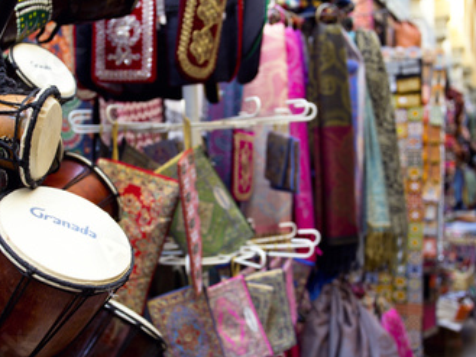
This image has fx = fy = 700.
Q1. How far back from the lens is the patterned clutch bag at (142, 223)?
A1. 1.20 m

Q2. I want to know how far the spot at pixel (36, 298) is from the camera.
A2. 0.80 m

Q3. In this image, which is closer: the spot at pixel (375, 257) or the spot at pixel (126, 62)?
A3. the spot at pixel (126, 62)

Q4. Tell me the distance from the camera to the spot at pixel (324, 127).
A4. 1.67 m

Q5. Report the point-to-point distance between the patterned clutch bag at (142, 223) and the spot at pixel (375, 257).
A5. 0.88 m

Q6. The spot at pixel (324, 127) and the spot at pixel (126, 62): distance?
A6. 0.62 m

